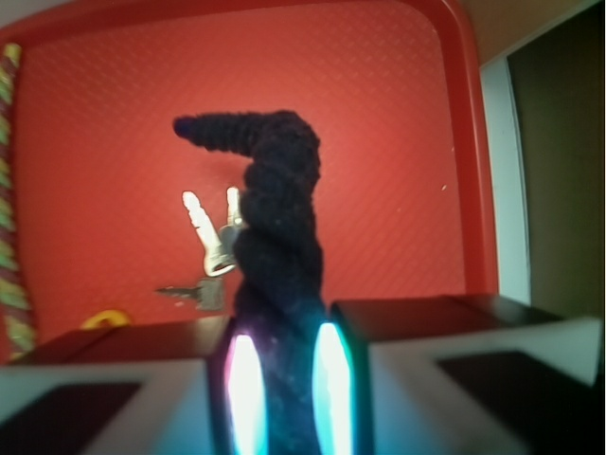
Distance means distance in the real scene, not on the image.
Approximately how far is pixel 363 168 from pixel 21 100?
0.841 ft

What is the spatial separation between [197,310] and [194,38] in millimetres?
193

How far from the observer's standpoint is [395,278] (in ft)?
0.755

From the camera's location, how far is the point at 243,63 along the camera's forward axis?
0.214 meters

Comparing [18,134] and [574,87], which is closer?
[574,87]

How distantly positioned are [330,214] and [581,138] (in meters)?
0.174

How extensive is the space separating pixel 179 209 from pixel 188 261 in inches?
1.46

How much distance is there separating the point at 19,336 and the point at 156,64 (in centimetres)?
21.9

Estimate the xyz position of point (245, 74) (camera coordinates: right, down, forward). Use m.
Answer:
(-0.029, -0.110, 0.215)

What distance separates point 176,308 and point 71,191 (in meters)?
0.113

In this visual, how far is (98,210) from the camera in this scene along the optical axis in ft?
0.714

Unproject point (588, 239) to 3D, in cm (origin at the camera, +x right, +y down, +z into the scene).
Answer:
(20.3, 0.5, 19.1)

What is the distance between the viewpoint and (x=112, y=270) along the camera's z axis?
221mm

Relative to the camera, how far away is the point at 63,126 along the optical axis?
212 mm

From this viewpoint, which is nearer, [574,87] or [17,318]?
[574,87]

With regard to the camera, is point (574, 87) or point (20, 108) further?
point (20, 108)

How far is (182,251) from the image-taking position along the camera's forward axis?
22.2cm

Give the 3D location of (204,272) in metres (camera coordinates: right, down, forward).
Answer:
(-0.060, 0.029, 0.224)

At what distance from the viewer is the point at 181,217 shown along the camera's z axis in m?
0.220

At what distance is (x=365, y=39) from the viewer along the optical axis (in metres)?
0.216

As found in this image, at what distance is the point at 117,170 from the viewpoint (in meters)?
0.216
